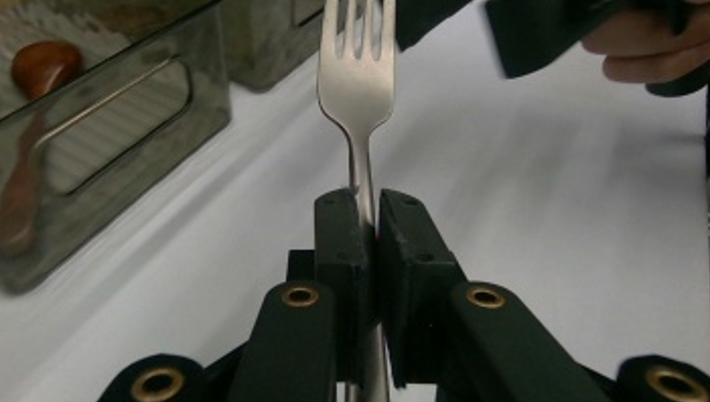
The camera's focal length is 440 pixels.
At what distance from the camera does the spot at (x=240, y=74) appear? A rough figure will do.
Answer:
Maybe 11 inches.
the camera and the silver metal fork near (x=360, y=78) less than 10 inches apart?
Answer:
yep
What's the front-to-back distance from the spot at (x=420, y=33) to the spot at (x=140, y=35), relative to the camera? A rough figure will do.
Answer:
I'd say 4 inches.
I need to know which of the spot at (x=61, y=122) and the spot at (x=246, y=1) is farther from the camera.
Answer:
The spot at (x=246, y=1), I'd say.
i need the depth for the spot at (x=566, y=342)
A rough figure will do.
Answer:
8 inches.
